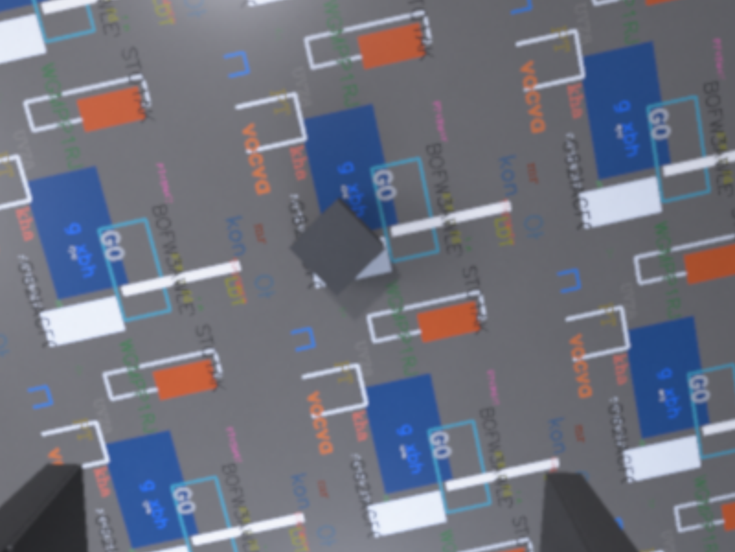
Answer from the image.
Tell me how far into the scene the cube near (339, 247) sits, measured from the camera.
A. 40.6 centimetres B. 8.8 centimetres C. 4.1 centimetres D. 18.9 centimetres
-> A. 40.6 centimetres
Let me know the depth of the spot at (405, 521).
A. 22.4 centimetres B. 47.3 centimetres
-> B. 47.3 centimetres
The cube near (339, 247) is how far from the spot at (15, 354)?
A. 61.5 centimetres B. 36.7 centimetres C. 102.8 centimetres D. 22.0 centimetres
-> D. 22.0 centimetres
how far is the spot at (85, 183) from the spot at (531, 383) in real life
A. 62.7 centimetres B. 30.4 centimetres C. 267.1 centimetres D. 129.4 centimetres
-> B. 30.4 centimetres
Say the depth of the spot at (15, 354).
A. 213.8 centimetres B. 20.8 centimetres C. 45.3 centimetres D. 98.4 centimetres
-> C. 45.3 centimetres
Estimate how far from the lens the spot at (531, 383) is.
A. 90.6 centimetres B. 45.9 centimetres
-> B. 45.9 centimetres
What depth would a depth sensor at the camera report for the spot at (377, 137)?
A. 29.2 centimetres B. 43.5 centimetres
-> B. 43.5 centimetres
